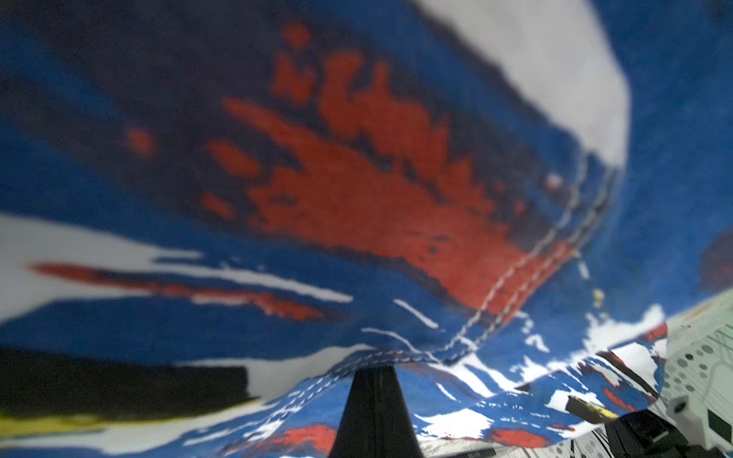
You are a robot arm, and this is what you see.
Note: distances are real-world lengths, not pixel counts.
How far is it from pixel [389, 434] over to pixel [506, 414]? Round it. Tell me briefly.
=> About 16 centimeters, straight-line.
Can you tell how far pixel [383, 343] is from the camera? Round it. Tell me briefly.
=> Looks like 8 centimeters.
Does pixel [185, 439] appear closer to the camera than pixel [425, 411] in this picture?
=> yes
